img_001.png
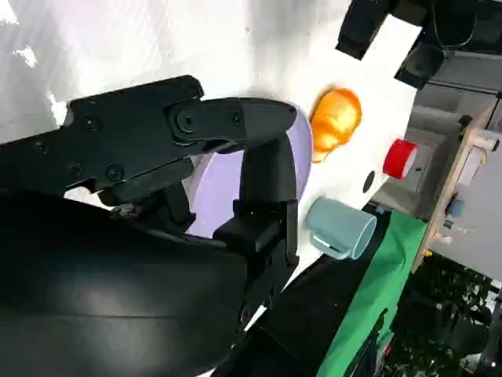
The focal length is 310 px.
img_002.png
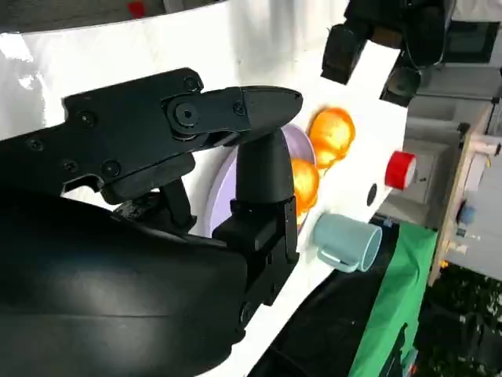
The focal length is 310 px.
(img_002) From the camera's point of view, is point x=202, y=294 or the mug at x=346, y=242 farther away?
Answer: mug at x=346, y=242
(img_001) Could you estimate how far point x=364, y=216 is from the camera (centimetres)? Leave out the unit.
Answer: 49.2
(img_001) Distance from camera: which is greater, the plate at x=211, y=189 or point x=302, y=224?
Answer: point x=302, y=224
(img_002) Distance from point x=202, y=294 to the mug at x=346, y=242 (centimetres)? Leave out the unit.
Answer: 45.6
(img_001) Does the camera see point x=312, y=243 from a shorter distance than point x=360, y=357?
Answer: yes
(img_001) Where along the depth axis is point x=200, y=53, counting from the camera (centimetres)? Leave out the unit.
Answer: 23.8
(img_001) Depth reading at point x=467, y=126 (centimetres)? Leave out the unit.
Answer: 169.3
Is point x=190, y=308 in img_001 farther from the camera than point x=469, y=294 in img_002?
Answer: no
